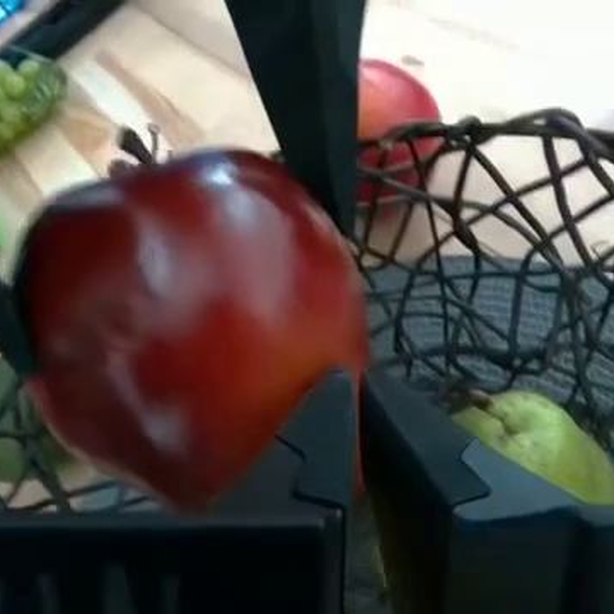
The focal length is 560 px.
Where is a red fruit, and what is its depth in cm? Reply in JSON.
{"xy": [188, 280], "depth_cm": 10.0}
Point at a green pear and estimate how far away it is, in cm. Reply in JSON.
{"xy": [522, 423], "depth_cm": 12.9}
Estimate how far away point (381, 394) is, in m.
0.093
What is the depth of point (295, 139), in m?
0.119
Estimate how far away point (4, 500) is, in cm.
30.7
